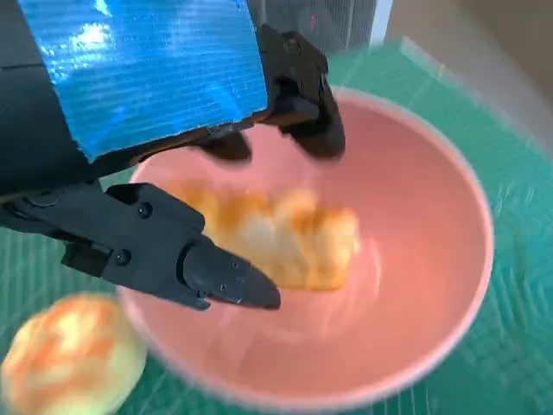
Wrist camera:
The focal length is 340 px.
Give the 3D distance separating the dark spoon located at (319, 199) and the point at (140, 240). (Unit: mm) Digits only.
Not found.
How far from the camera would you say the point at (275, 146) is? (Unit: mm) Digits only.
256
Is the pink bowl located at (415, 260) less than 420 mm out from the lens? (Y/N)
Y.
